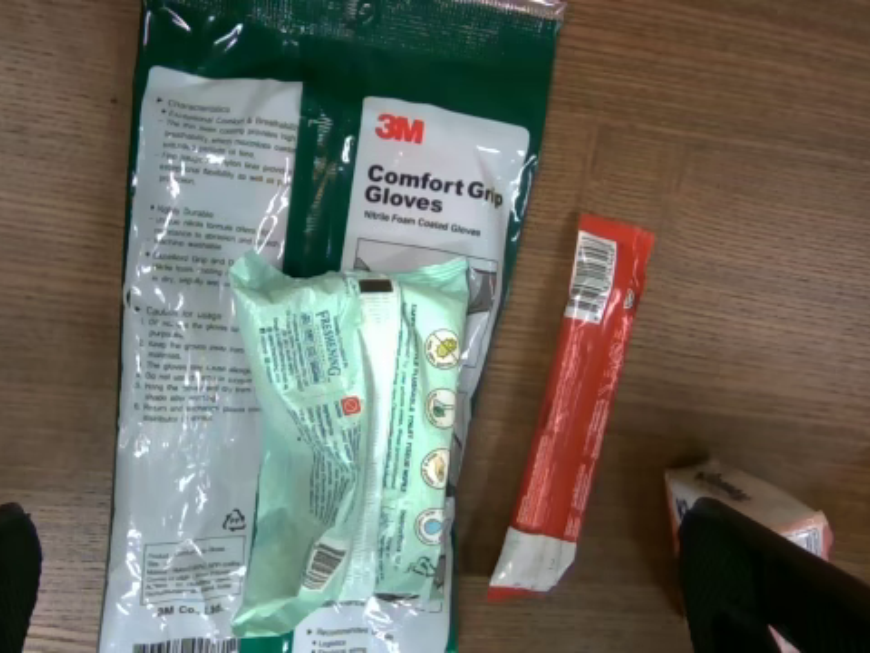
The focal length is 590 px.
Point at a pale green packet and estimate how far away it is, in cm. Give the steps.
Position in the image: (348, 332)
Endpoints: (349, 272), (351, 598)
Size in the image = sqrt((351 - 349)**2 + (598 - 272)**2) = 326 px
Physical size ~ 10.8 cm
Depth = focal length * physical size / size in the image = 590 * 10.8 / 326 = 19.5 cm
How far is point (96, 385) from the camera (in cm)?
21.1
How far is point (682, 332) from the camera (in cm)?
23.7
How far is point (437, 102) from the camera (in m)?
0.20
